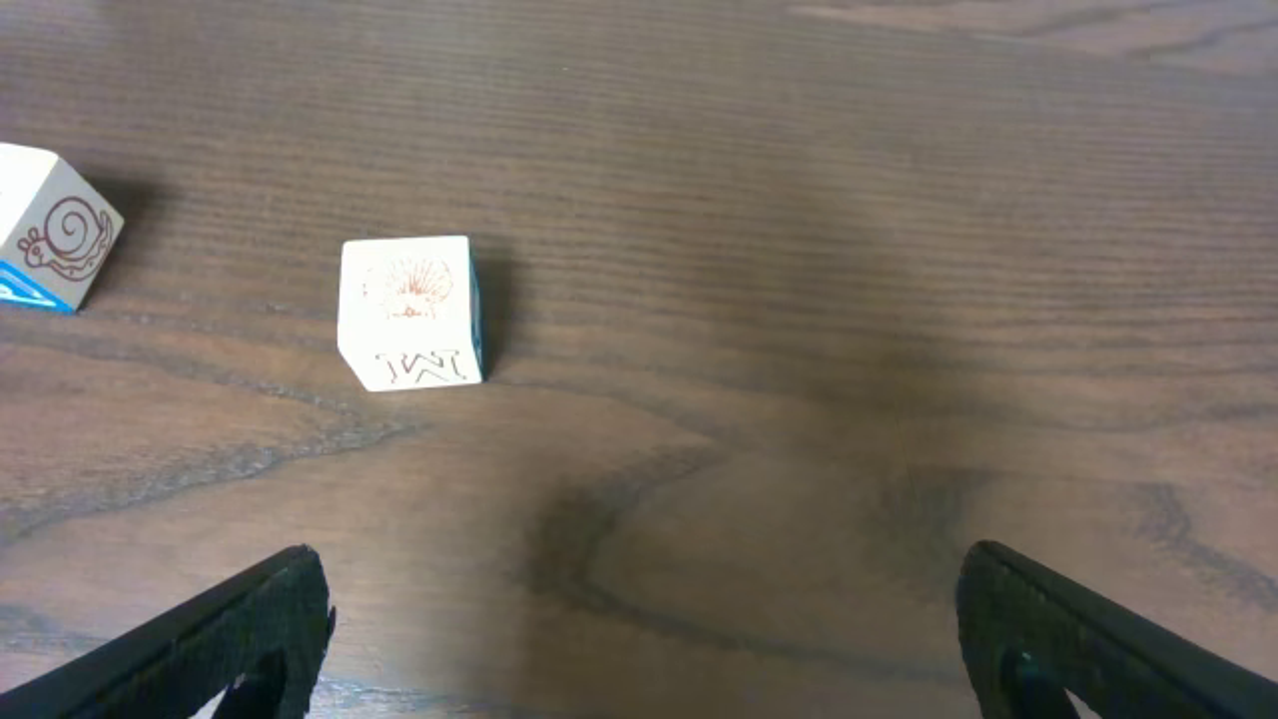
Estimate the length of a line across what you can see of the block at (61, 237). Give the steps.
Real size ≈ 3.8 cm
Endpoints: (61, 160), (61, 310)
Apparent size = 310 - 160 = 150 px
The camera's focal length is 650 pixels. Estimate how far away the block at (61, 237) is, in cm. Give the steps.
Distance = focal length * real size / apparent size = 650 * 3.8 / 150 = 16.5 cm
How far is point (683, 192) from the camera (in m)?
0.209
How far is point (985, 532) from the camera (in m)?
0.174
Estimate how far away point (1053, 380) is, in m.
0.195
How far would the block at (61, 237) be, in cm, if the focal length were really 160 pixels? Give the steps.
Distance = focal length * real size / apparent size = 160 * 3.8 / 150 = 4.1 cm
